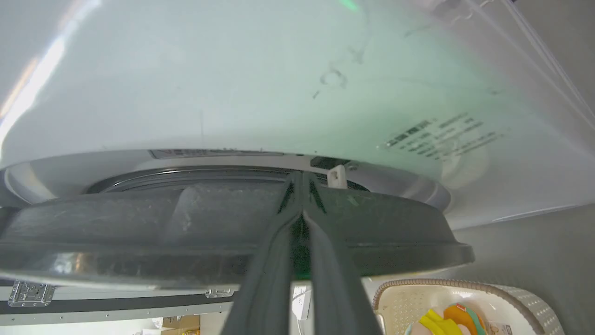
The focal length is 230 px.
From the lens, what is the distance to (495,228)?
0.439 meters

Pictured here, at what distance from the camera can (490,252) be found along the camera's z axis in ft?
1.430

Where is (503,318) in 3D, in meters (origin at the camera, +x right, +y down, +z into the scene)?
(0.385, 0.285, 0.400)

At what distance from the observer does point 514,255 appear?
0.404 metres

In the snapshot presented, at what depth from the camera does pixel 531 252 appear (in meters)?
0.386

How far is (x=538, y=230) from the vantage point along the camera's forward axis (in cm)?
38.4

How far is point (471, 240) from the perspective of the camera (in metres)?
0.468

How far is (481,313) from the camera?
1.399ft

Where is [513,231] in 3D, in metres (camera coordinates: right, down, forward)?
(0.408, 0.125, 0.414)

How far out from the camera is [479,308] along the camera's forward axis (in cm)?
43.2

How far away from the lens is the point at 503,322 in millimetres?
399
